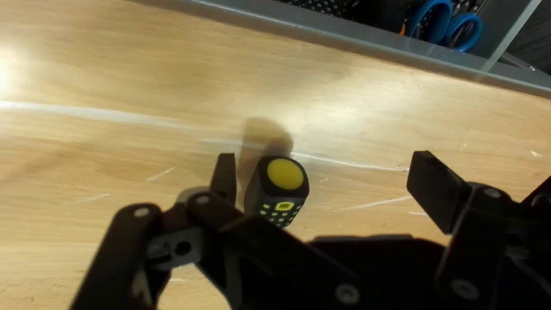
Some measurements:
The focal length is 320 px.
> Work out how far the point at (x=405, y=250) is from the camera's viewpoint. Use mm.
About 87 millimeters.
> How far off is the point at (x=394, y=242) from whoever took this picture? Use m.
It's roughly 0.091 meters from the lens.
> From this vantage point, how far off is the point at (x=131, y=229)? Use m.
It's about 0.092 meters away.
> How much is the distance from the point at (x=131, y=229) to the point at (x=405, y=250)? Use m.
Approximately 0.078 meters.
